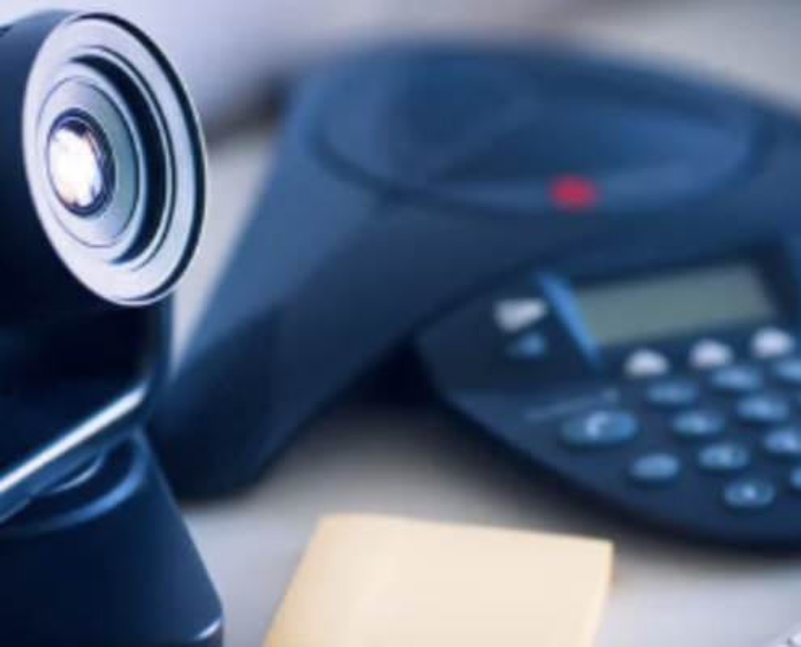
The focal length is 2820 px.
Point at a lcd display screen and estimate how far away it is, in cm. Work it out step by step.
Position in the image: (675, 304)
Edges: (581, 314), (771, 293)
Apparent size = sqrt((771 - 581)**2 + (314 - 293)**2) = 191 px
Actual size ~ 5.7 cm
Distance = focal length * actual size / apparent size = 2820 * 5.7 / 191 = 84.2 cm
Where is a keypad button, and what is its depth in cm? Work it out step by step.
Position in the image: (601, 429)
Edges: (562, 435), (636, 424)
Apparent size = sqrt((636 - 562)**2 + (435 - 424)**2) = 75 px
Actual size ~ 2.1 cm
Distance = focal length * actual size / apparent size = 2820 * 2.1 / 75 = 79.0 cm
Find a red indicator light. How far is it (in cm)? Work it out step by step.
Position in the image: (573, 193)
Edges: (550, 190), (597, 194)
Apparent size = sqrt((597 - 550)**2 + (194 - 190)**2) = 47 px
Actual size ~ 1.5 cm
Distance = focal length * actual size / apparent size = 2820 * 1.5 / 47 = 90.0 cm
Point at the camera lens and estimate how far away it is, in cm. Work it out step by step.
Position in the image: (80, 165)
Edges: (72, 115), (89, 215)
Apparent size = sqrt((89 - 72)**2 + (215 - 115)**2) = 101 px
Actual size ~ 2.5 cm
Distance = focal length * actual size / apparent size = 2820 * 2.5 / 101 = 69.8 cm
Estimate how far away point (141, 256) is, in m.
0.707
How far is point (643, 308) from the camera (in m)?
0.847
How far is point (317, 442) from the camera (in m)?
0.838
